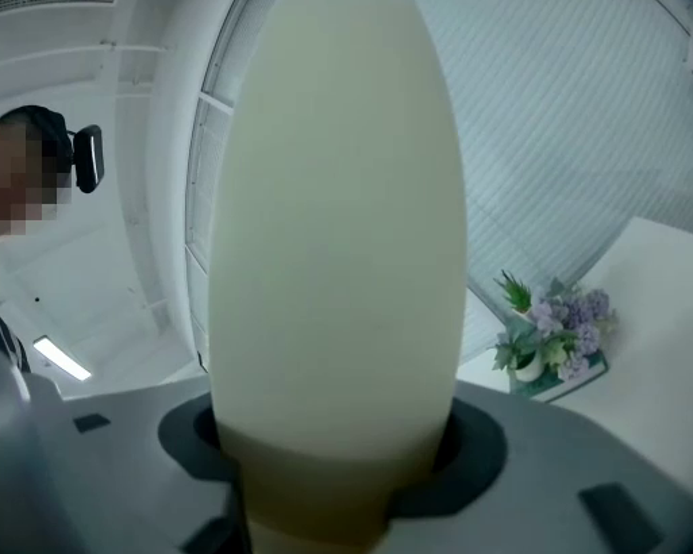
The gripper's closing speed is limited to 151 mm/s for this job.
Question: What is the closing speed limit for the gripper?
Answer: 151 mm/s

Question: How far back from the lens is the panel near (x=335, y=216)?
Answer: Approximately 5.9cm.

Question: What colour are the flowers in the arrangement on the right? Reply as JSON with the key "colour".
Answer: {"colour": "purple"}

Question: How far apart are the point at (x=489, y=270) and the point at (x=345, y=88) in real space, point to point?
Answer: Approximately 56.4cm.

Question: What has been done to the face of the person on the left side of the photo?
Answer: Blurred with square pixel blocks

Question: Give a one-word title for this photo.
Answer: Gripping

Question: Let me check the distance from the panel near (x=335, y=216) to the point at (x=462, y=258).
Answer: Approximately 4.4cm.

